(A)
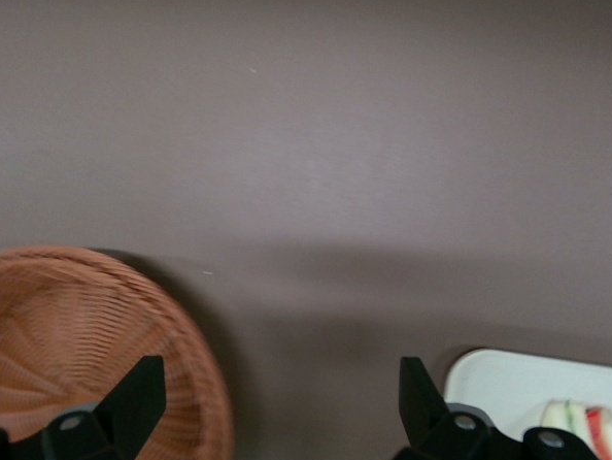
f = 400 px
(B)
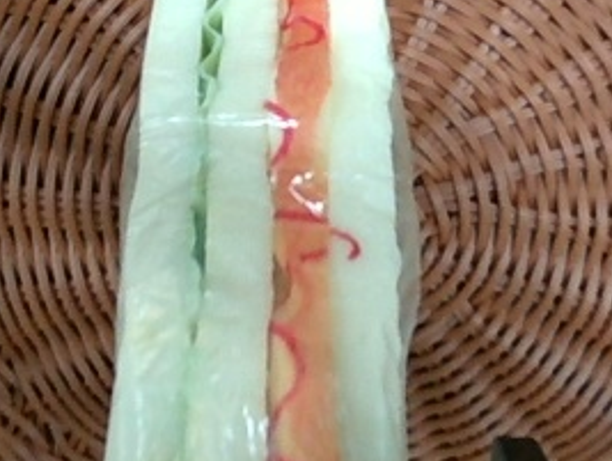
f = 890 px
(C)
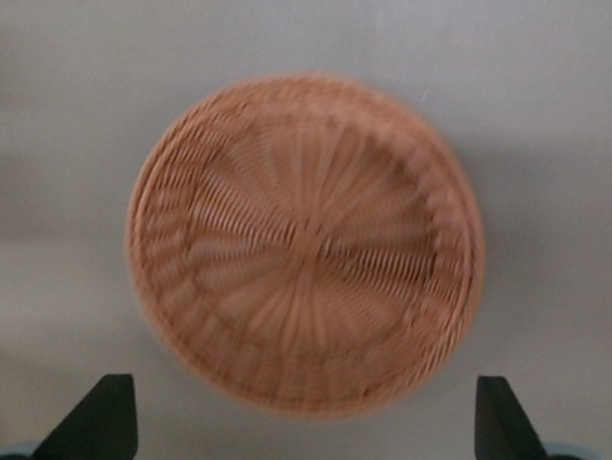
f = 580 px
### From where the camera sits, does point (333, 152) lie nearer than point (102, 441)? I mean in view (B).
yes

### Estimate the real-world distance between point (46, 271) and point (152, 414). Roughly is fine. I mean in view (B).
11 centimetres

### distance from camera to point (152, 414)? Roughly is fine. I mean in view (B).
15 centimetres

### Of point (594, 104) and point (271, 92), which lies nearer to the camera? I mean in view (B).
point (271, 92)

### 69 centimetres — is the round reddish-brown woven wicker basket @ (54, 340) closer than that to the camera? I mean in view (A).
yes

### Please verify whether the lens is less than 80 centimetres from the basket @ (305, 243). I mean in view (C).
yes

